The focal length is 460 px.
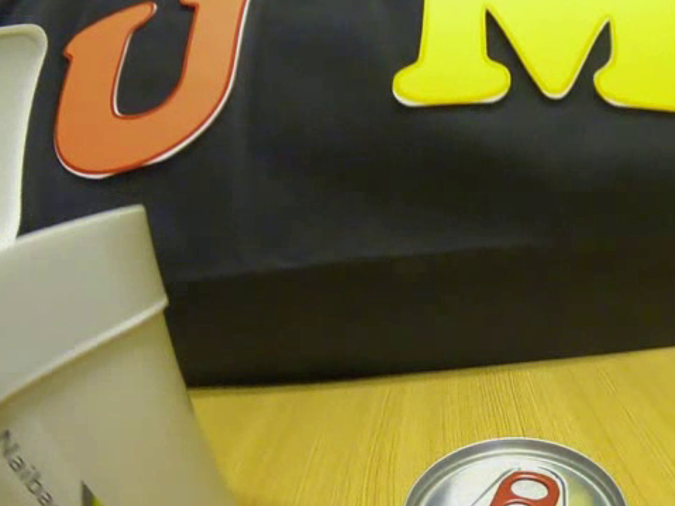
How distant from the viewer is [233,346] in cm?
51.8

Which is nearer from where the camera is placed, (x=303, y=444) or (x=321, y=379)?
(x=303, y=444)

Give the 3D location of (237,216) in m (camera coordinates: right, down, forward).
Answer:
(-0.107, -0.046, 0.469)

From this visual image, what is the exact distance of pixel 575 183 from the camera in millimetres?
402

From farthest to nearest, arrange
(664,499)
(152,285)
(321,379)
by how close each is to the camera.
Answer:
(321,379) > (664,499) > (152,285)

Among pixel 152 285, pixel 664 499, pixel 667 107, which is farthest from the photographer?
pixel 667 107

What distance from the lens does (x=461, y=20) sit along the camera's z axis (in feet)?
1.310

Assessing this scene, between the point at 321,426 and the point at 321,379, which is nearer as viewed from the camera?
the point at 321,426

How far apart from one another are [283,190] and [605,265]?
1.146 ft

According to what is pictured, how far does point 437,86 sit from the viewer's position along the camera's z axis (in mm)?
412

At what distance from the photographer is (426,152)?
1.395 feet

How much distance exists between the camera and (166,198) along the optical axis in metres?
0.478

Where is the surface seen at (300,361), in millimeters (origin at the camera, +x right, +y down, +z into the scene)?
(-47, 138, 514)

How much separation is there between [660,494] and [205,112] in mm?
582

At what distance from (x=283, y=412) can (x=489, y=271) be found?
0.282 m

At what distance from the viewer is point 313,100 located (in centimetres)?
44.0

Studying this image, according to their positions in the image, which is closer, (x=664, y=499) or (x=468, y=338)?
(x=664, y=499)

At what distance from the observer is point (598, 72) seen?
0.376 meters

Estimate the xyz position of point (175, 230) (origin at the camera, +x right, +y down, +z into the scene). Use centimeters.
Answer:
(-18.3, -3.6, 48.2)

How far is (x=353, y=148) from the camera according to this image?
438 millimetres

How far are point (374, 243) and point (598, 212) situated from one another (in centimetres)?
23.2

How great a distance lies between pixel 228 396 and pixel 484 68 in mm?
496

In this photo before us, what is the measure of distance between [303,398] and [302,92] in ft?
1.214
